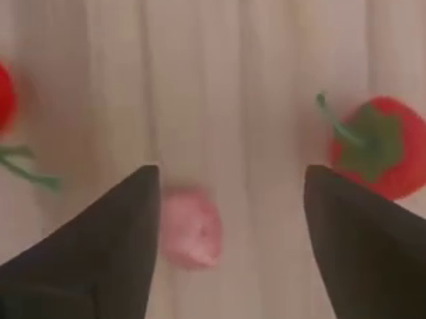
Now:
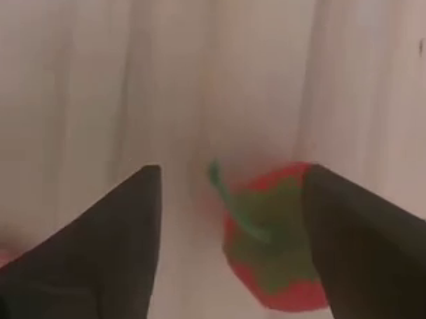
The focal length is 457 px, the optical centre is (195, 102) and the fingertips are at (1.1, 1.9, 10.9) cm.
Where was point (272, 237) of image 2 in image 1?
[369, 147]
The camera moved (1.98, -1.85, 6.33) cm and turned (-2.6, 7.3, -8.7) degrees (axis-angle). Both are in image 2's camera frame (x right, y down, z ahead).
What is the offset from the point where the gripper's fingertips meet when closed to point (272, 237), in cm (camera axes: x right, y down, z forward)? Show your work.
Same point in image 1: (369, 147)
Lens distortion: small
With the camera's turn undone = (369, 147) rotated by (2.6, -7.3, 8.7) degrees = (298, 145)
Disparity in y = 145 − 237 = -92 px
Pixels from centre = 145 − 102 = 43 px
Depth = (focal length × move down − pixels from centre × move ahead) ÷ disparity = (457 × (-1.85) − 43 × 6.33) ÷ (-92) = (-845.45 − 272.19) ÷ (-92) = -1117.64 ÷ (-92) = 12.1 cm
Right of the camera = (x − centre x) × depth ÷ focal length = (272 − 195) × 12.1 ÷ 457 = 2.0 cm
Down from the camera = (y − centre y) × depth ÷ focal length = (237 − 102) × 12.1 ÷ 457 = 3.6 cm
Offset = (right, down, depth) − fingertips = (2.0, 3.6, 12.1) − (1.1, 1.9, 10.9) = (0.9, 1.7, 1.2) cm
Between the fingers? no
